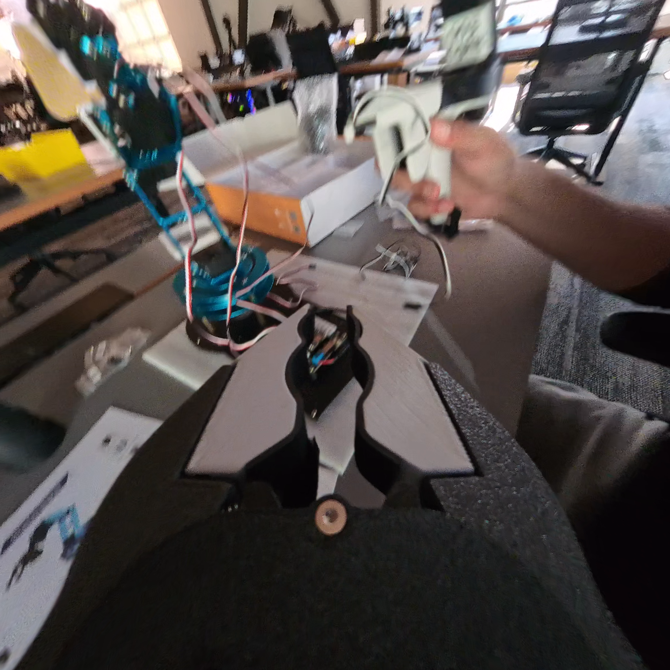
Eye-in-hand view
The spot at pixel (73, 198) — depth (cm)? 94.5 cm.
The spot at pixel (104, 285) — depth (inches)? 21.0 in.
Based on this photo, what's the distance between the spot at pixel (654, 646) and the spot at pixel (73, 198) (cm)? 149.9 cm.
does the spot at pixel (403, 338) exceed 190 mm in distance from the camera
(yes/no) Yes.
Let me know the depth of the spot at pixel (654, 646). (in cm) 20.0 cm.
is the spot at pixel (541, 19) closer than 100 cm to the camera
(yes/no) No.
